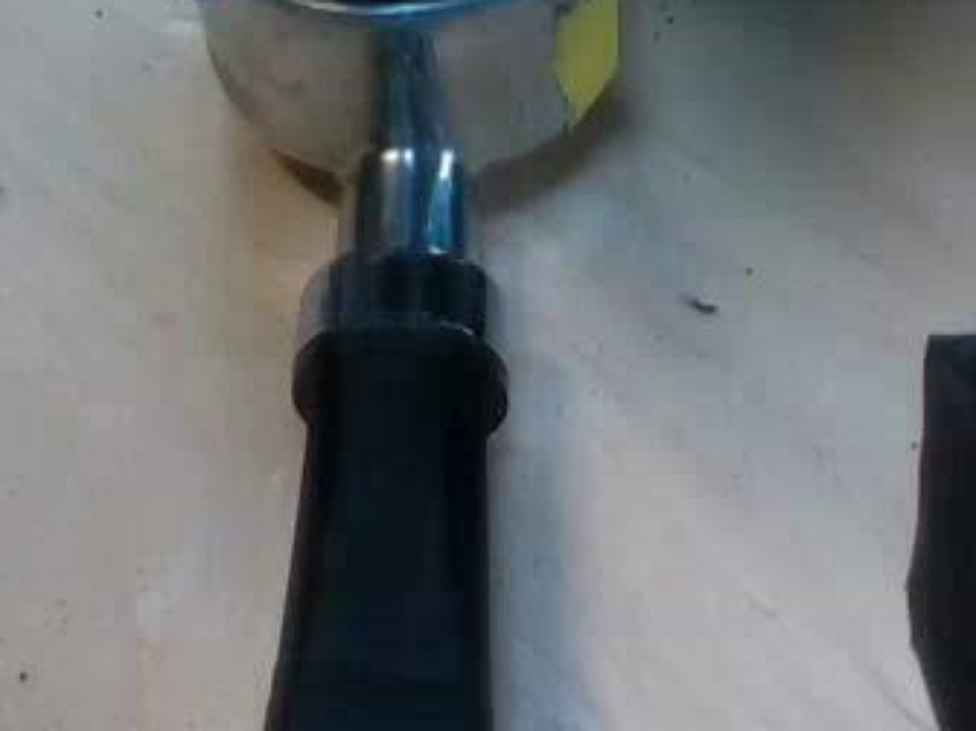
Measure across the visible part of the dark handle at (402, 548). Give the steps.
Actual span ~ 2.0 cm
Edges: (295, 546), (484, 551)
Apparent span = sqrt((484 - 295)**2 + (551 - 546)**2) = 189 px
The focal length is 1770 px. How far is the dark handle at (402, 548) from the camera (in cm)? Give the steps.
Distance from the camera = focal length * actual span / apparent span = 1770 * 2.0 / 189 = 18.7 cm
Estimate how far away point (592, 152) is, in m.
0.253
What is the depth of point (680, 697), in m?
0.204
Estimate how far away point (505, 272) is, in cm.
24.1
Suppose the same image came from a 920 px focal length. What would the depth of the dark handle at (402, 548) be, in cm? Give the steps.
Distance from the camera = focal length * actual span / apparent span = 920 * 2.0 / 189 = 9.7 cm
